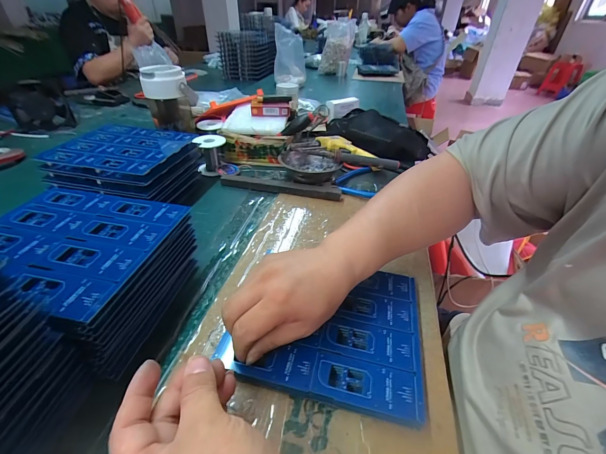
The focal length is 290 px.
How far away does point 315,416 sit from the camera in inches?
9.90

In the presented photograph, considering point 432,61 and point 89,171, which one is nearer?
point 89,171

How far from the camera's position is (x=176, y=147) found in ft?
1.594

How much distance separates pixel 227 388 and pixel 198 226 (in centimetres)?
28.9

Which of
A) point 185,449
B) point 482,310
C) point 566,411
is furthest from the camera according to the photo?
point 482,310

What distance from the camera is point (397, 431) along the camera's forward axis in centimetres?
24.3

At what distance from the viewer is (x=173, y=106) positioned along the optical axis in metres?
0.576

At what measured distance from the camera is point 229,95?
1051mm

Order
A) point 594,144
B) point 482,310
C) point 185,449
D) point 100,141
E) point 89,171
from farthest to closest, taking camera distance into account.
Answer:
point 100,141, point 89,171, point 482,310, point 594,144, point 185,449

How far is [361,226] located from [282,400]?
182 mm

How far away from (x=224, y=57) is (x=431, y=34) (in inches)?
50.44

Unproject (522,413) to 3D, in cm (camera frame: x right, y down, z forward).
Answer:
(17.6, 14.9, 23.0)

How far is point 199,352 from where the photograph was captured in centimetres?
29.7

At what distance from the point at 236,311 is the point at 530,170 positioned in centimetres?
30.4

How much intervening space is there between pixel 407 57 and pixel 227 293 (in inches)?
79.01

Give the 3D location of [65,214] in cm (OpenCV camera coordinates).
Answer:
(-27.0, -1.4, 32.6)

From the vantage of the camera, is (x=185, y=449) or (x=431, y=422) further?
(x=431, y=422)

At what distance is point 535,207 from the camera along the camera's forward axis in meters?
0.290

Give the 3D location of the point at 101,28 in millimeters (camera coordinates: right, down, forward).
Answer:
(-855, -843, 1217)

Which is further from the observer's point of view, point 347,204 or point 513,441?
point 347,204

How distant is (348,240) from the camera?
0.291 meters

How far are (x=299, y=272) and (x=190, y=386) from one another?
4.59 inches

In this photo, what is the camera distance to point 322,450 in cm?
23.2
